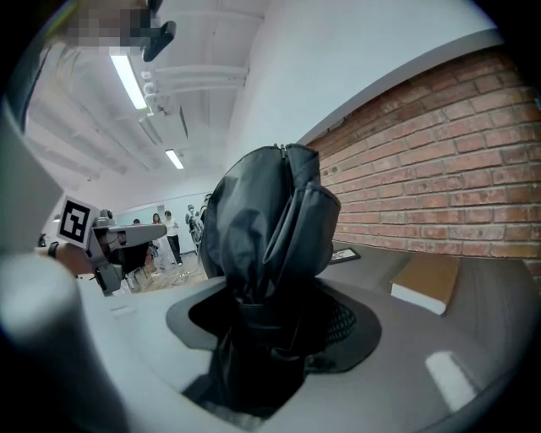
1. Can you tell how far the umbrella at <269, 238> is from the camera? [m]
0.08
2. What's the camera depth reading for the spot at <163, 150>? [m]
2.23
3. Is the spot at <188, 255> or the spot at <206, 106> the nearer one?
spot at <206, 106>
